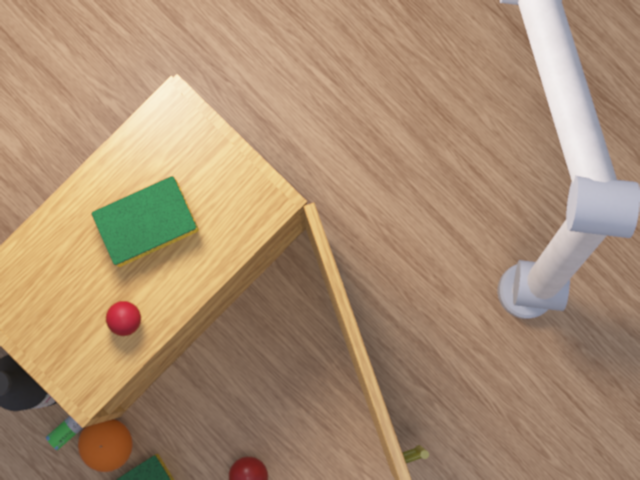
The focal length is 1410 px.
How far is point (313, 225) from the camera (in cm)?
172.7
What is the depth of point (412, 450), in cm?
190.6
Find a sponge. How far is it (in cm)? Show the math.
Location: (144, 221)
Opposite edges: (103, 240), (186, 202)
Size in pixels = √((186 - 103)² + (240 - 202)²) = 91 px
Real size ≈ 10.9 cm
Depth = focal length · real size / size in pixels = 1410 · 10.9 / 91 = 168.9 cm
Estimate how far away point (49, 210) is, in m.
1.728
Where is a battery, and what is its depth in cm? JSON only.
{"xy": [63, 433], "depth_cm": 199.9}
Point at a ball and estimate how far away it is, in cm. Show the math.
Location: (123, 318)
Opposite edges: (106, 318), (140, 318)
Size in pixels = 140 - 106 = 34 px
Real size ≈ 4.0 cm
Depth = focal length · real size / size in pixels = 1410 · 4.0 / 34 = 165.9 cm
